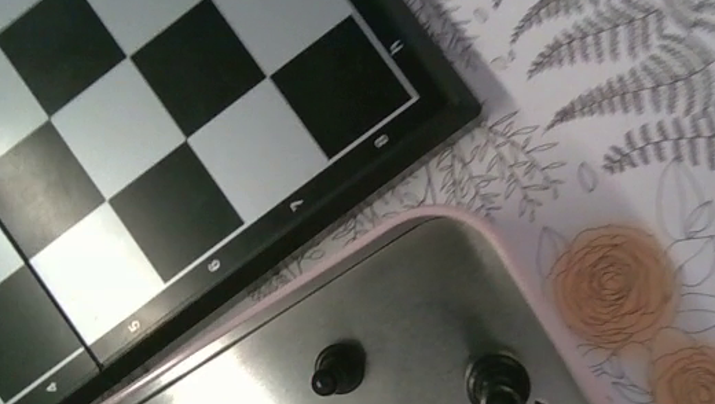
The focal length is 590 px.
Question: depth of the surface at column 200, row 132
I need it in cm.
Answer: about 18.9 cm

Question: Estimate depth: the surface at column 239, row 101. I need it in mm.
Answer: about 187 mm

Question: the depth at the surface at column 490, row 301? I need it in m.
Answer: about 0.179 m

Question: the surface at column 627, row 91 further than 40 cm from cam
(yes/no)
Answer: no

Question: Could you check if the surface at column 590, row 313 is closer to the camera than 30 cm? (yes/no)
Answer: yes

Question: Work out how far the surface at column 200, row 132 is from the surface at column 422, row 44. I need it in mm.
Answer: about 72 mm

